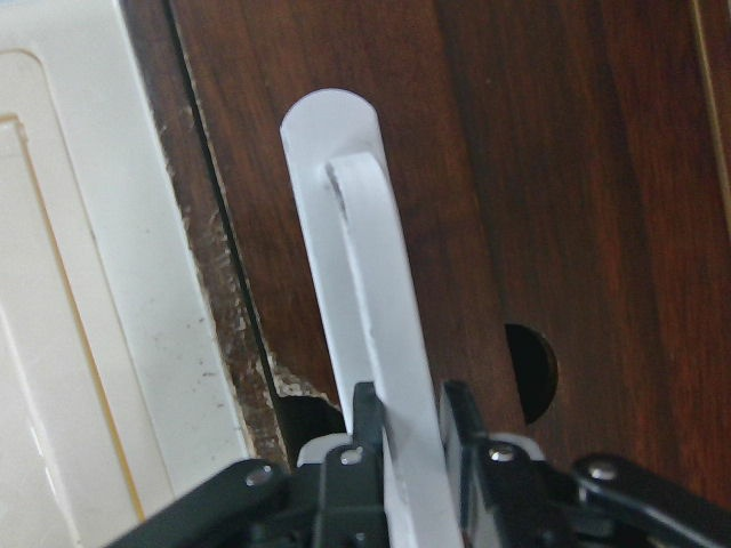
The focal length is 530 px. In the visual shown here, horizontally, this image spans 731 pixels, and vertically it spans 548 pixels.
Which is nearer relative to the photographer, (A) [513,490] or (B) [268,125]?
(A) [513,490]

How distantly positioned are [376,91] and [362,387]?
9.5 cm

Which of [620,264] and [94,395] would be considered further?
[620,264]

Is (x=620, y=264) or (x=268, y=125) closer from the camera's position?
(x=268, y=125)

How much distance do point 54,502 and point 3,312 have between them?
0.209 feet

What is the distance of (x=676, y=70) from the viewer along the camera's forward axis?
19.1 centimetres

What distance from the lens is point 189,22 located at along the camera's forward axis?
0.166 metres

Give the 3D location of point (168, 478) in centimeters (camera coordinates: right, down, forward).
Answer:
(-6.9, 6.9, 17.7)

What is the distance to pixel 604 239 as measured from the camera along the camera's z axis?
0.192 metres

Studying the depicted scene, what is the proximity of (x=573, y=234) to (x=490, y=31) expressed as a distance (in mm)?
76

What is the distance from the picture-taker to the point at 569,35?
184 mm

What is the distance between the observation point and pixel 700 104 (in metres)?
0.194

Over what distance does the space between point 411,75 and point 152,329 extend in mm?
119

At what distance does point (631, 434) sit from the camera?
19.9cm

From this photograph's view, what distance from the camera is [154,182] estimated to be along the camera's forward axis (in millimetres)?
170

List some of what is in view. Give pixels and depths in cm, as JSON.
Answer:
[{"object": "white bar", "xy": [372, 287], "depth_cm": 13.8}]

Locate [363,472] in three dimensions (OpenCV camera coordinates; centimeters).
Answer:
(-0.2, 3.9, 10.4)

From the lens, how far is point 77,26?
0.541 ft
